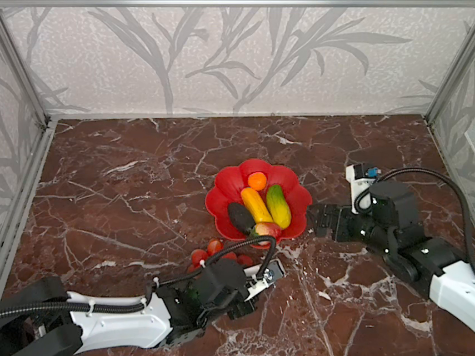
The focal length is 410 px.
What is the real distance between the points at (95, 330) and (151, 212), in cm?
55.5
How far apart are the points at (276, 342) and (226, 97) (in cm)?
68.9
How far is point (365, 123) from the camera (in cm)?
123.5
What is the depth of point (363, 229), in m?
0.707
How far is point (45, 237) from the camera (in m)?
0.986
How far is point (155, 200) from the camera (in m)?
1.053
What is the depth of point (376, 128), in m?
1.219
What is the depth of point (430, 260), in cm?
57.9
